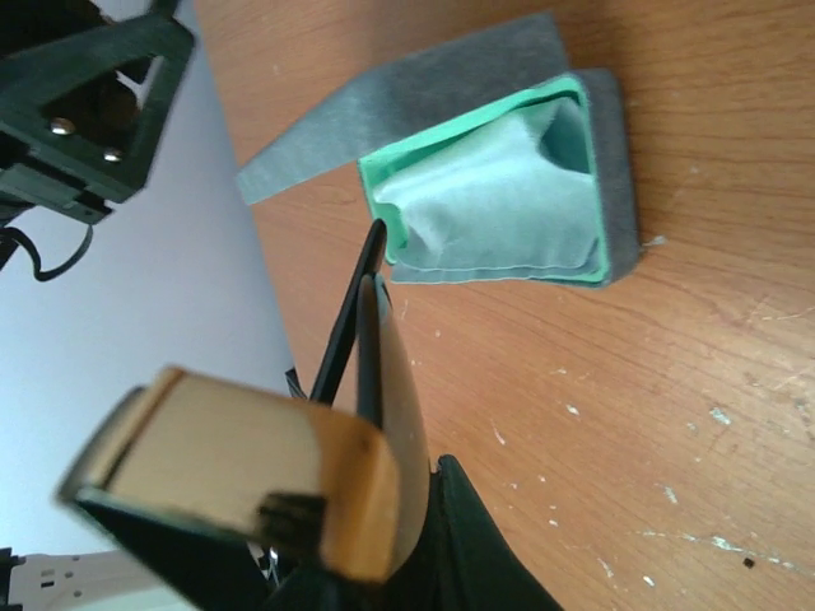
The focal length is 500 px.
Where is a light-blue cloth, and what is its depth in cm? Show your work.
Pixel: (499, 206)
Endpoints: (473, 131), (500, 277)
Apparent span = sqrt((500 - 473)^2 + (277 - 131)^2) = 148 px
Physical span ≈ 5.7 cm
Distance from the camera = focal length * physical span / apparent span = 500 * 5.7 / 148 = 19.3 cm
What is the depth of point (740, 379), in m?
0.146
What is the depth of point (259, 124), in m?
0.472
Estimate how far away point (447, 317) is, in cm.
28.6
